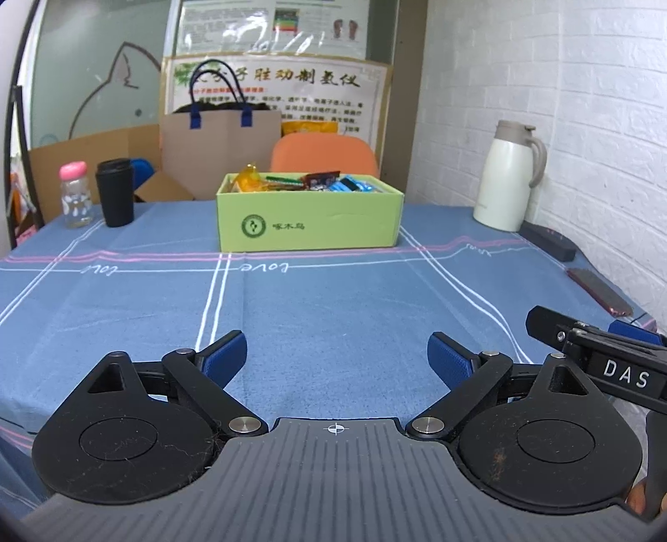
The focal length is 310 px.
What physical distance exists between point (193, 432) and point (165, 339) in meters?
0.246

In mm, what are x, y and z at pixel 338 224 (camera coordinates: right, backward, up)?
(-4, -463, 57)

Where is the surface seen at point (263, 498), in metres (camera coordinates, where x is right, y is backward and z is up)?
(-0.013, -0.040, -0.040)

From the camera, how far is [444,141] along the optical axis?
1.054 meters

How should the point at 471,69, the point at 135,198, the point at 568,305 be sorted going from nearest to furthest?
the point at 568,305 → the point at 135,198 → the point at 471,69

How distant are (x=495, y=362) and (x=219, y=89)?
1310 mm

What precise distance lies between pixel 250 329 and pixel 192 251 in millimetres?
208

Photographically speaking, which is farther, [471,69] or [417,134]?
[417,134]

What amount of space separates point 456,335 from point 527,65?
0.771 m

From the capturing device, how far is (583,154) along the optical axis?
0.493 meters

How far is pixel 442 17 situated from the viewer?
91.4cm

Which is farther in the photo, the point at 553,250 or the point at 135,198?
the point at 135,198

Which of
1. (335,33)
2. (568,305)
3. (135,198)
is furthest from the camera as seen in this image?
(335,33)

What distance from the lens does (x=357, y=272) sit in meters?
0.417

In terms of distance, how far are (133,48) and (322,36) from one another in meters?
0.826

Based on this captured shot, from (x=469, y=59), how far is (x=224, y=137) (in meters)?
0.878

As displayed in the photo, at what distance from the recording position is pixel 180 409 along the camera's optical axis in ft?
0.201

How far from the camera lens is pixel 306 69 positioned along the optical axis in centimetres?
108.0

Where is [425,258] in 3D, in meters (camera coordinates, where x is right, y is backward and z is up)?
(0.134, -0.479, 0.007)

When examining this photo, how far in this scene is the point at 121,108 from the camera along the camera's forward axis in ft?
3.206

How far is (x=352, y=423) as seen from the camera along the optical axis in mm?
62

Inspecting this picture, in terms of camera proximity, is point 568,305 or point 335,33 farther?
point 335,33

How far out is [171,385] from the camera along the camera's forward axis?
0.082m
